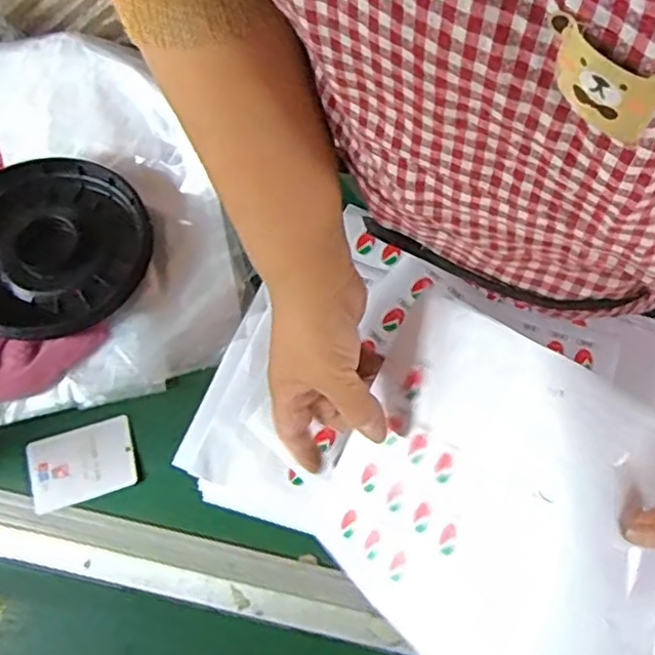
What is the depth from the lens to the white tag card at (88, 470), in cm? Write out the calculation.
Edges: (29, 482), (134, 450)
Actual size parallel to the image plane ≈ 7.8 cm
Size in the image = √((134 − 29)² + (482 − 450)²) = 110 px
Focal length ≈ 660 px
Depth = focal length × actual size / size in the image = 660 × 7.8 / 110 = 46.8 cm
